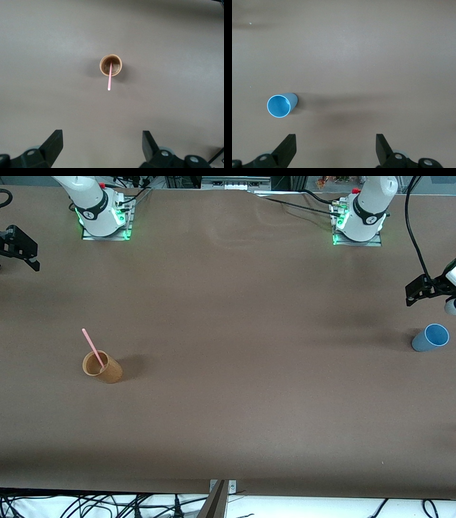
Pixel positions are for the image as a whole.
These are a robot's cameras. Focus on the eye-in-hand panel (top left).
is the camera less than 100 cm away from pixel (175, 102)
Answer in JSON.
Answer: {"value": true}
Can you measure pixel (157, 121) to pixel (25, 13) in cm? Answer in JSON.
Answer: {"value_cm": 79.2}
How far off is pixel (137, 53) from whoever took this picture in cm? Answer in JSON.
Answer: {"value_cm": 61.5}
Compute the depth of pixel (6, 7) in camera coordinates. In cm, please. Answer in JSON.
Answer: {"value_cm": 61.8}
What's the range from the camera to pixel (157, 121) in cm? Answer in JSON.
Answer: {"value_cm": 63.8}
Camera-to-pixel (25, 13) range in cm? Answer in JSON.
Answer: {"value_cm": 61.7}
What is the true 3D distance from pixel (175, 102) to pixel (6, 7) in cm? Answer in JSON.
Answer: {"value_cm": 89.0}
If I'm looking through this camera, how far away is pixel (66, 61) in cm? Answer in JSON.
Answer: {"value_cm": 62.8}
